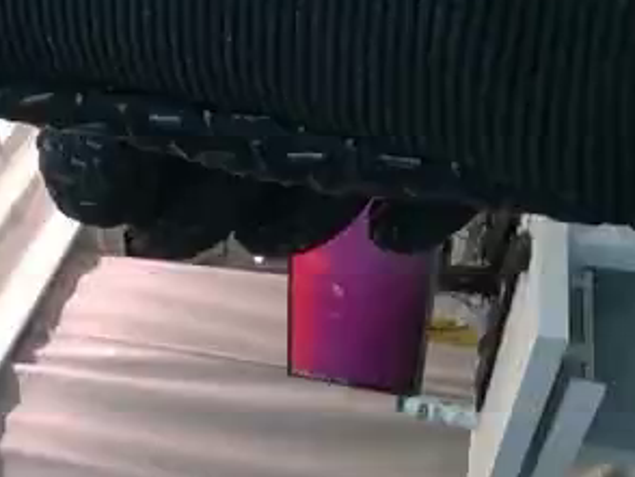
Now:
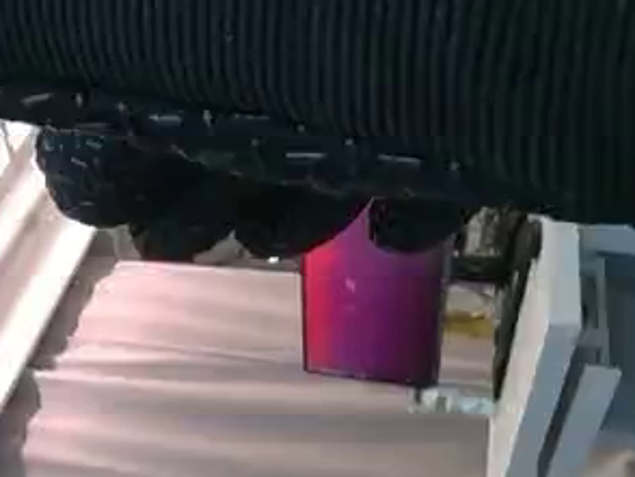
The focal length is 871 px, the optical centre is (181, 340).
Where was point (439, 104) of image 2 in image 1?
on the gripper
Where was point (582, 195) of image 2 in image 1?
on the gripper
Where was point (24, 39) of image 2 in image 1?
on the gripper
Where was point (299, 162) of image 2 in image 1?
on the gripper
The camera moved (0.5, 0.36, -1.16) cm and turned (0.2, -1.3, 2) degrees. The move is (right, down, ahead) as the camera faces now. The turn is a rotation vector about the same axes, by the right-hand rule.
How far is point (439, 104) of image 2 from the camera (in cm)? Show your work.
Same point in image 1: it moves with the camera, so can't triangulate
Depth ≈ 6.9 cm
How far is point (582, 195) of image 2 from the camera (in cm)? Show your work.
Same point in image 1: it moves with the camera, so can't triangulate
Depth ≈ 7.0 cm
